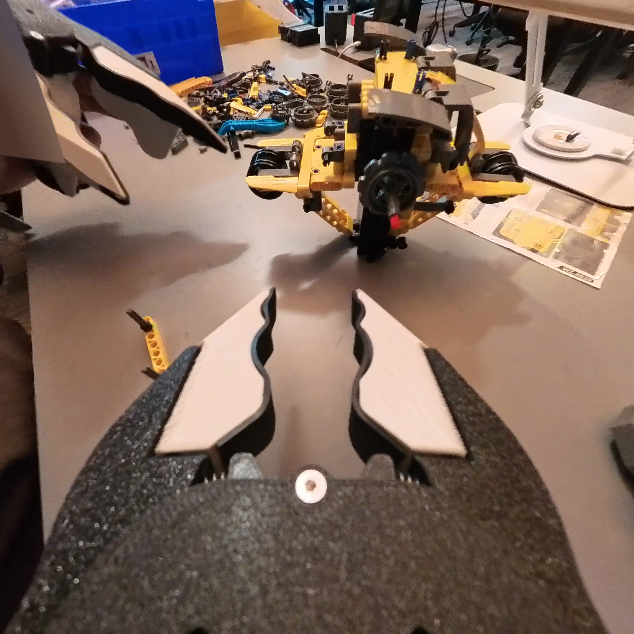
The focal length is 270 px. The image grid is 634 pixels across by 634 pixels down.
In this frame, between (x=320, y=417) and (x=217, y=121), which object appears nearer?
(x=320, y=417)

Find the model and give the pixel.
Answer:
(377,154)

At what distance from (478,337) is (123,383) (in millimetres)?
257

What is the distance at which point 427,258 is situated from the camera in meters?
0.242

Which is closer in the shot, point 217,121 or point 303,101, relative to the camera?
point 217,121

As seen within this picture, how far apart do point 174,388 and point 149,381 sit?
0.134 meters

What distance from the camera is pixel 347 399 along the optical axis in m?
0.175

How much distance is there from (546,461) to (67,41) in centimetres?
40.8

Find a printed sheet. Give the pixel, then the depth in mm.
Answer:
(535, 233), 256 mm

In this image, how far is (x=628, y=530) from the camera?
13.5 centimetres

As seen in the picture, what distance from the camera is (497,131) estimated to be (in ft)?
1.181

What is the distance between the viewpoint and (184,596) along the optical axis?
39mm

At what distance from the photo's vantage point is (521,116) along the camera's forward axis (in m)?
0.372

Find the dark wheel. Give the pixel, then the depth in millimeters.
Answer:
[389, 185], 157 millimeters

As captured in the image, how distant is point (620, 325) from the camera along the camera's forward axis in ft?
0.655

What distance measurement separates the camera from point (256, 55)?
1.874 ft

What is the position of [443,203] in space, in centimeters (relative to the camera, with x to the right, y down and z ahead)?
(9.4, -8.5, 19.9)

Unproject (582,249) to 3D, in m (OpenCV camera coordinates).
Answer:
(0.243, -0.062, 0.243)

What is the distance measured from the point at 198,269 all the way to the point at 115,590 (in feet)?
0.758

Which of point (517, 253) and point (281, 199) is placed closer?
point (517, 253)
